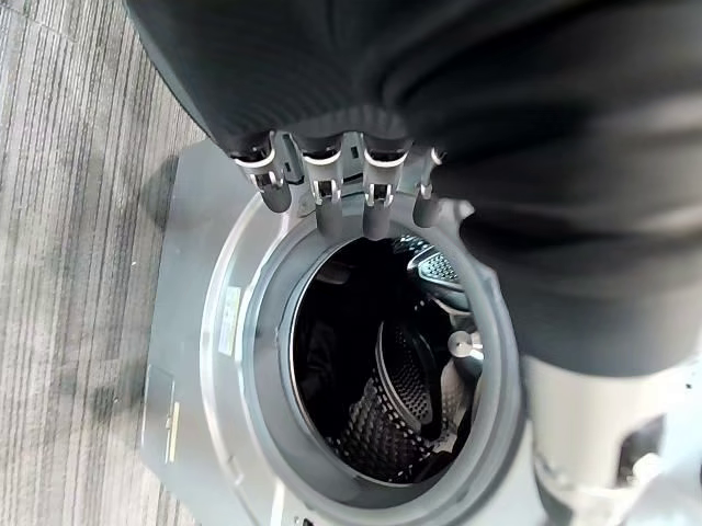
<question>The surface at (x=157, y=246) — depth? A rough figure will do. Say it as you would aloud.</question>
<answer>Fifty-three centimetres.</answer>
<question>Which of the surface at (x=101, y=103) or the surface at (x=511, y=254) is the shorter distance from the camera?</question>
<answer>The surface at (x=511, y=254).</answer>
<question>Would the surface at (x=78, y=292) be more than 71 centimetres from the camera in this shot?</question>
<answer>No.</answer>
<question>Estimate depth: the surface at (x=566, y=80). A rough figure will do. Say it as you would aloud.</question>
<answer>Four centimetres.</answer>
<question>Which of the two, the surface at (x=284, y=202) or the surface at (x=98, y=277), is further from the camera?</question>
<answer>The surface at (x=98, y=277).</answer>
